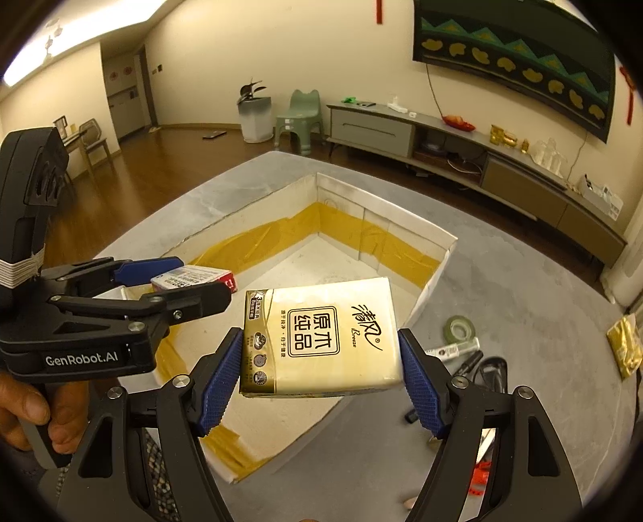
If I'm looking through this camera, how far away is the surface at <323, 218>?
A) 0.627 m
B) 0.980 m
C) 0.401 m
C

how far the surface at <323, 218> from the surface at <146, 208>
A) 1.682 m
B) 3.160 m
A

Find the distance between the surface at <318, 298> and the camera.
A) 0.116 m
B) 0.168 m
A

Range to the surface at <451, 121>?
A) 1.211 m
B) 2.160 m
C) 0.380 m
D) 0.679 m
A

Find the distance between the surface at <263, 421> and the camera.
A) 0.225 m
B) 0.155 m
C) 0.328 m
A

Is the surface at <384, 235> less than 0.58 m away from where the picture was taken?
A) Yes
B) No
A

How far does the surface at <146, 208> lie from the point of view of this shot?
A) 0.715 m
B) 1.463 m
B

